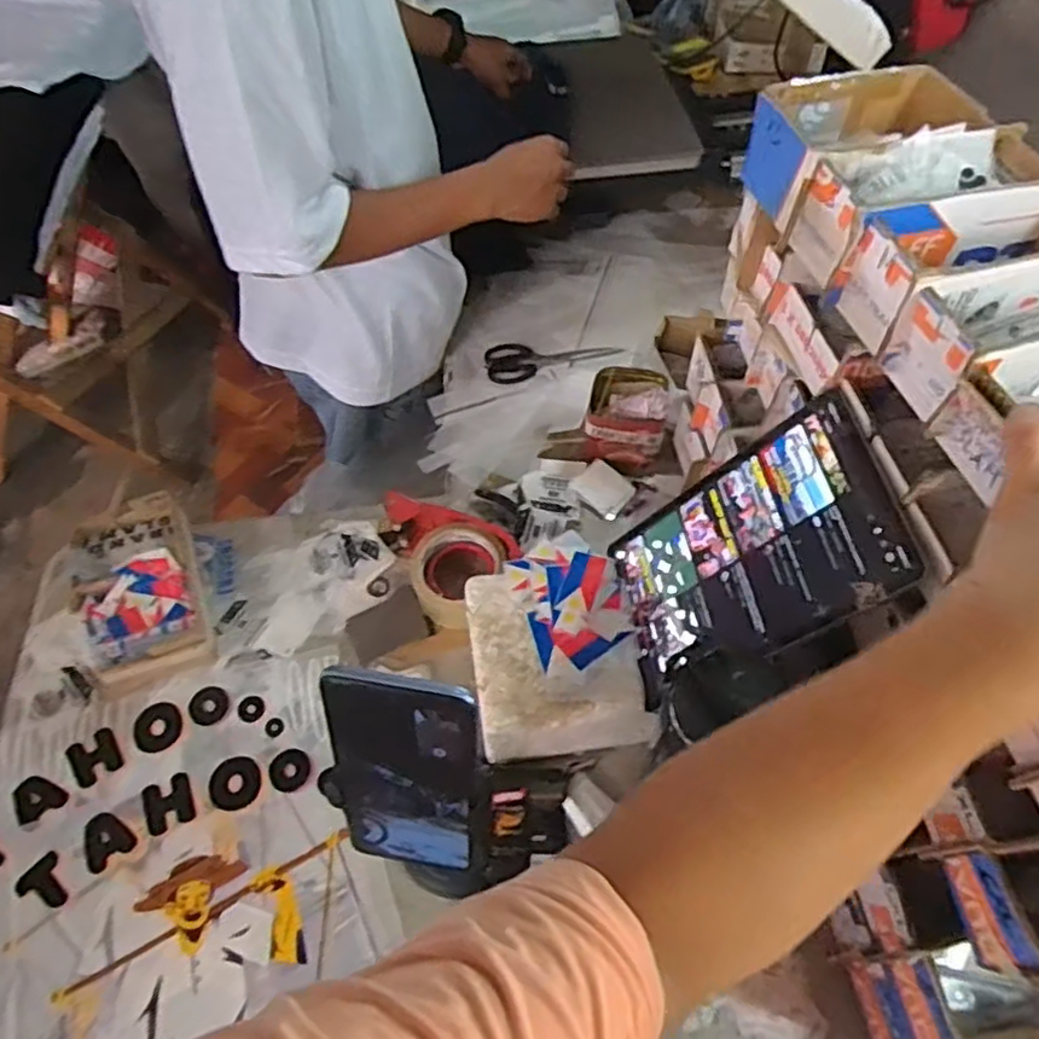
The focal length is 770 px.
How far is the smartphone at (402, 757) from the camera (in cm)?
40.2
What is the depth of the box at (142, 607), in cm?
76.8
